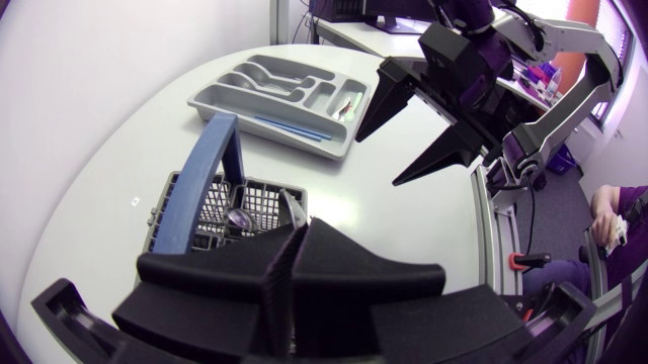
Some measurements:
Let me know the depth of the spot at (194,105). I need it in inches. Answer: 16.9 in.
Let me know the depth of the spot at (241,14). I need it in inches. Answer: 33.1 in.
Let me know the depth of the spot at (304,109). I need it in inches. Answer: 17.6 in.
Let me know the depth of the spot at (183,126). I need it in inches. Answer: 18.3 in.
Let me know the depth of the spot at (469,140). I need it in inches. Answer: 6.3 in.
